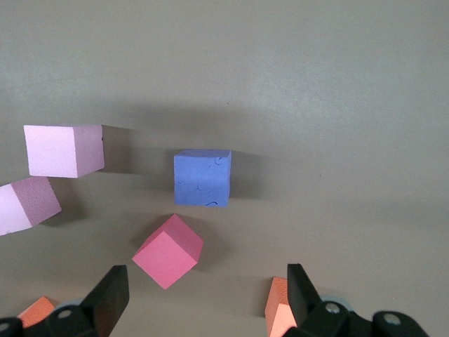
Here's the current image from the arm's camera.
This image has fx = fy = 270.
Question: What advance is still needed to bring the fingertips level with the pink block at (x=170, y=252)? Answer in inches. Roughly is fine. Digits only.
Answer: 6

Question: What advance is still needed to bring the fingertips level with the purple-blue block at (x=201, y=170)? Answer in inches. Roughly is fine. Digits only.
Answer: 6

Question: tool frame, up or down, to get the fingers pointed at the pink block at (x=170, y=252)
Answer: down

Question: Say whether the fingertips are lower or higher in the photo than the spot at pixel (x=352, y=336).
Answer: higher

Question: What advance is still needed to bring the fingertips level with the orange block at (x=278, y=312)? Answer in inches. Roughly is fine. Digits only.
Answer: 6

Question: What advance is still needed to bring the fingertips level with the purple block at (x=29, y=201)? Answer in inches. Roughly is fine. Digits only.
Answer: 7

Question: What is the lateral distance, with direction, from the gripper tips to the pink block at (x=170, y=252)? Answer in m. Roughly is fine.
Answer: 0.06 left

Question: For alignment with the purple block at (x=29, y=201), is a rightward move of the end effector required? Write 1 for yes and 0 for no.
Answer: 0

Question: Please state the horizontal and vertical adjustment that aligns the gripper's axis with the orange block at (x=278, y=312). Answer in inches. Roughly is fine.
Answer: 3 right and 6 down

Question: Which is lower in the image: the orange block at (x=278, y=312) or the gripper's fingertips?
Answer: the orange block at (x=278, y=312)

